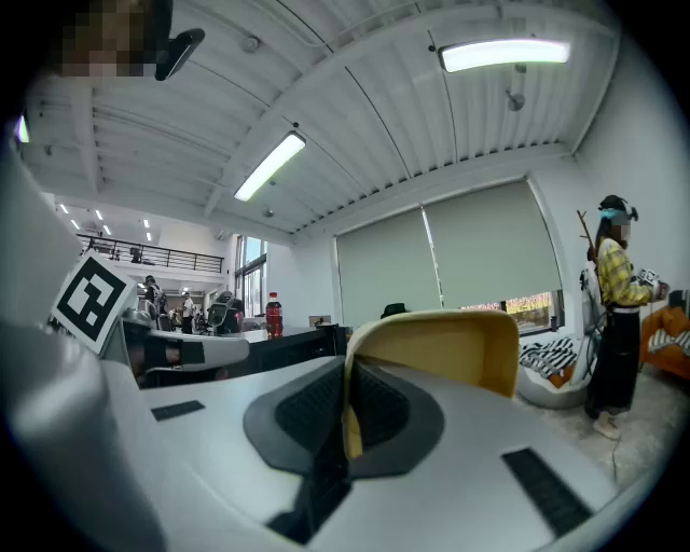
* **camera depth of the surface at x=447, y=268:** 81 in
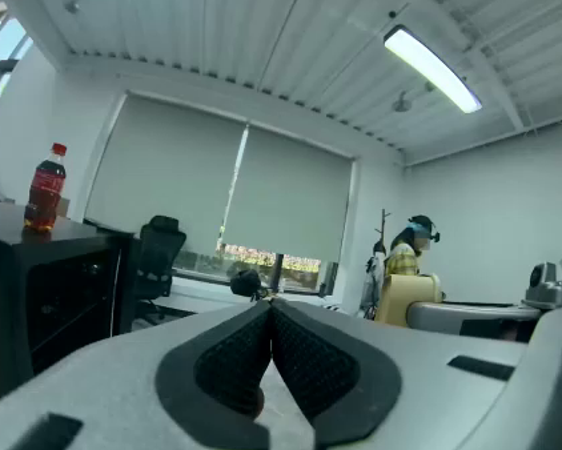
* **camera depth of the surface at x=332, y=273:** 115 in
